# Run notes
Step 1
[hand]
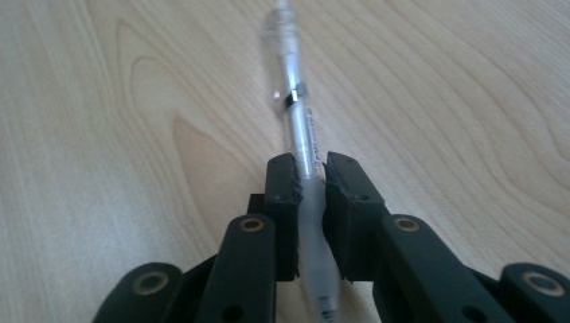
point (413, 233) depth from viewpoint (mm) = 64
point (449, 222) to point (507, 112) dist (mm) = 58
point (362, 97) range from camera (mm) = 129
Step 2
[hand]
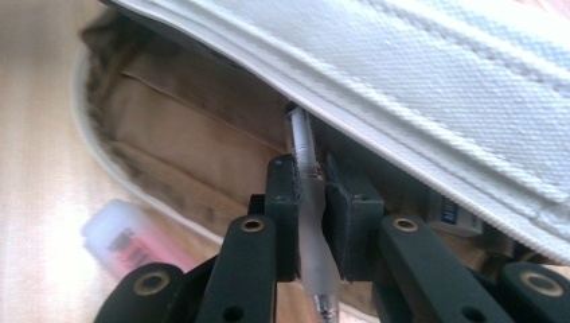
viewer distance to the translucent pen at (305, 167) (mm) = 93
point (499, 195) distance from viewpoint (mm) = 65
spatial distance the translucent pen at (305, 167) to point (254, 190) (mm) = 49
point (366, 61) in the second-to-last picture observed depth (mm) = 136
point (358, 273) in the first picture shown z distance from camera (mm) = 74
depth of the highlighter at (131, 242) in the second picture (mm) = 118
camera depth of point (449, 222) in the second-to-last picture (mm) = 107
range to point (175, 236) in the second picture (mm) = 134
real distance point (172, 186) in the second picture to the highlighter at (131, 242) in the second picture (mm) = 30
